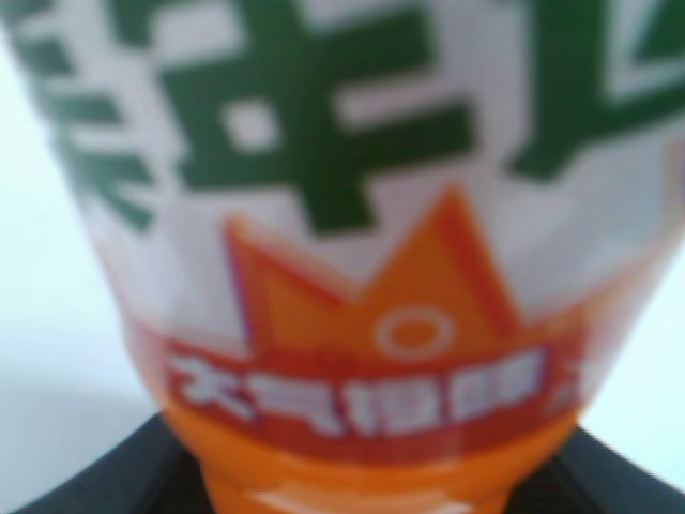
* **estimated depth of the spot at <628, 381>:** 19.4 centimeters
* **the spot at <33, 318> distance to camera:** 20.7 centimeters
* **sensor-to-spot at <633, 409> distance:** 19.0 centimeters
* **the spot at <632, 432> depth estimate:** 18.5 centimeters
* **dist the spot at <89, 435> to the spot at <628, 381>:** 19.3 centimeters
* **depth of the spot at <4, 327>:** 20.2 centimeters
